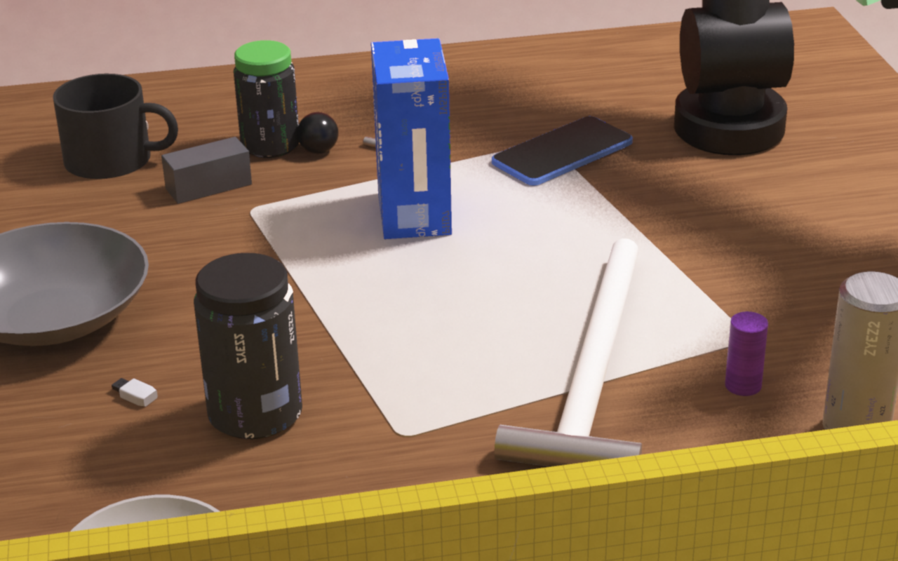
- more distant of the jar seen at (266, 98) / the hammer seen at (583, 384): The jar.
- more distant of the mug seen at (106, 130) / the point at (551, 432): The mug seen at (106, 130).
- more distant of the point at (19, 150) / the point at (198, 320): The point at (19, 150).
- more distant of the box seen at (412, 137) / the point at (889, 332): The box seen at (412, 137).
- more distant of the point at (395, 197) / the point at (453, 115): The point at (453, 115).
- the point at (706, 187) z distance from camera: 1.64 metres.
- 3D distance between the hammer seen at (583, 384) and the jar seen at (266, 98): 0.52 metres.
